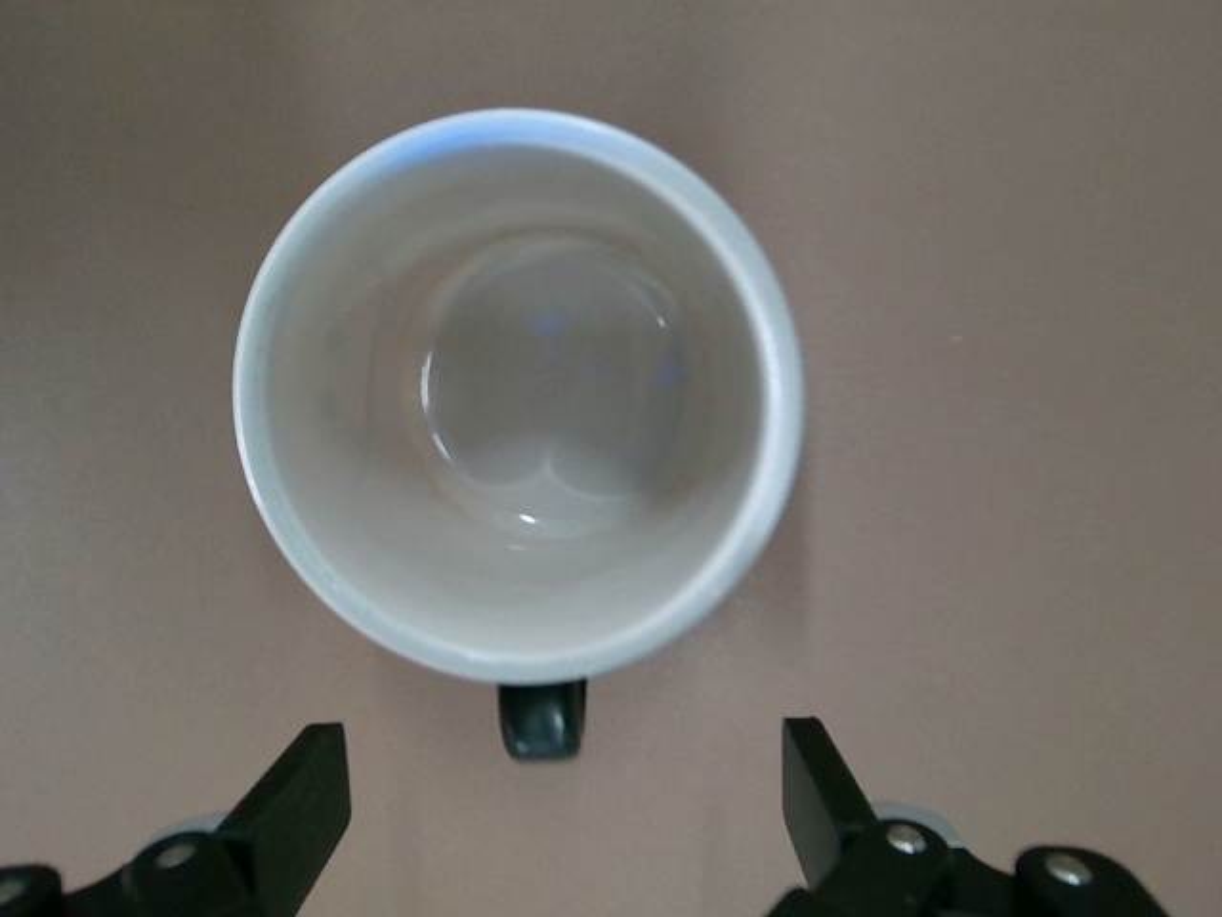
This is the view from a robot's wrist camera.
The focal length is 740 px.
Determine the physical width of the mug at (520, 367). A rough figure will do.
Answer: The mug at (520, 367) has a width of 0.10 meters.
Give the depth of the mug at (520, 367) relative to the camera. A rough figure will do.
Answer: The mug at (520, 367) appears at a camera distance of 0.21 meters.
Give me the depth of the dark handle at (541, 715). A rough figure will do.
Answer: The z-distance from the camera to the dark handle at (541, 715) is 0.15 meters.
